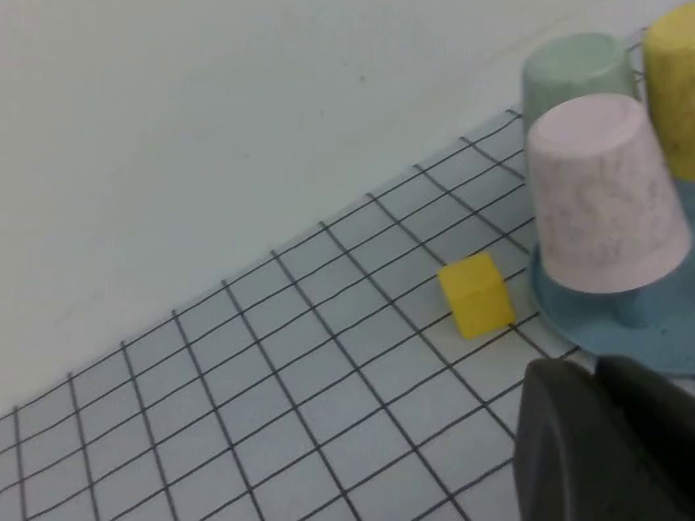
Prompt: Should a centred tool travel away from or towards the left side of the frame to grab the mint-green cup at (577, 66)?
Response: away from

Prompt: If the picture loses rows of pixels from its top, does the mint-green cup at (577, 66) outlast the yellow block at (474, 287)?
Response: no

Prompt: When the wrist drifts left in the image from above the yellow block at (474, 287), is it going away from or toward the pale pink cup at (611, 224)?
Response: away from

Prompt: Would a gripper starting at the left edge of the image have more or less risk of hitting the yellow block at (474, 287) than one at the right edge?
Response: less

